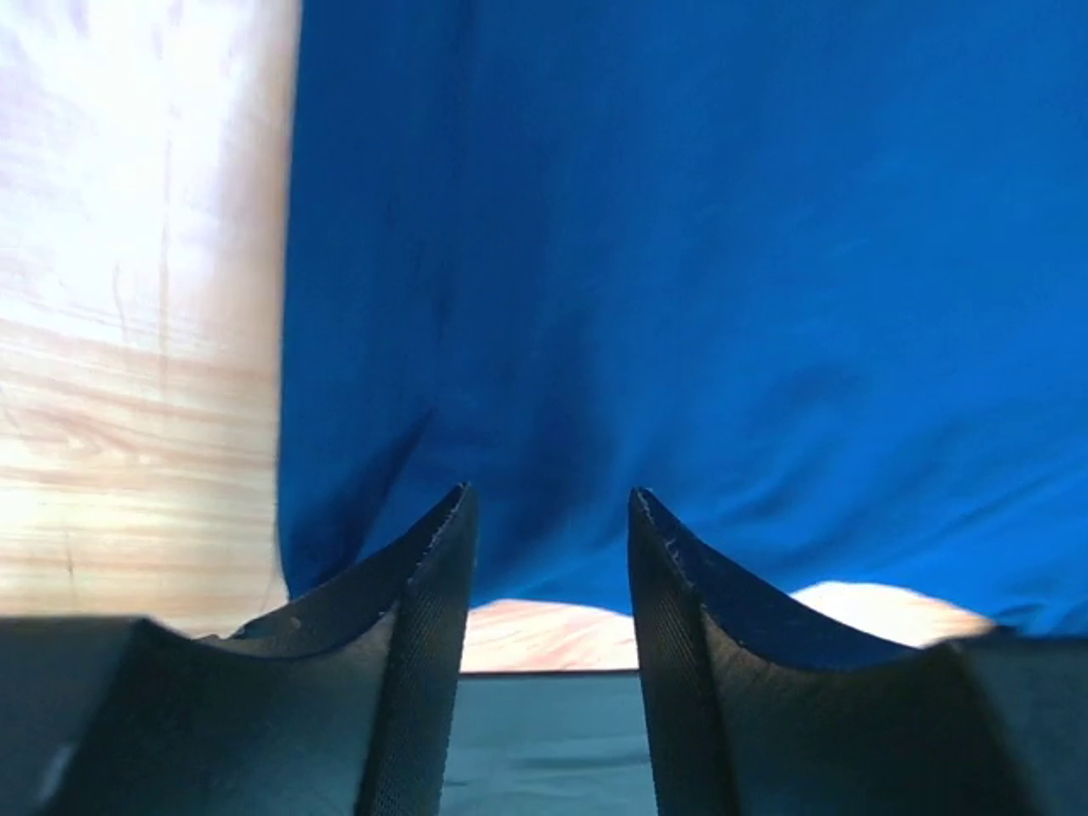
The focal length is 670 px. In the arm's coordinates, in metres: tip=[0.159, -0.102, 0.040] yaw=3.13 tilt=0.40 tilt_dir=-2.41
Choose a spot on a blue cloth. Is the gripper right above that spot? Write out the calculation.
Blue cloth: pixel (742, 259)
Where the gripper would land: (516, 426)
Gap right in the image ≈ 0.059 m
Gap up in the image ≈ 0.041 m
Image right, in the arm's axes = (cos(yaw), sin(yaw)) = (cos(3.13), sin(3.13)) = (-1.000, 0.012)
Image up, in the arm's axes = (-sin(yaw), cos(yaw)) = (-0.012, -1.000)
Move = gap right · image right + gap up · image up = 0.059 · (-1.000, 0.012) + 0.041 · (-0.012, -1.000) = (-0.059, -0.040) m
Target = tip + move = (0.159, -0.102) + (-0.059, -0.040) = (0.100, -0.142) m
Distance to move = √((-0.059)² + (-0.040)²) = 0.071 m
Lined up (within 0.02 m)? 0.071 ≥ 0.02, so no
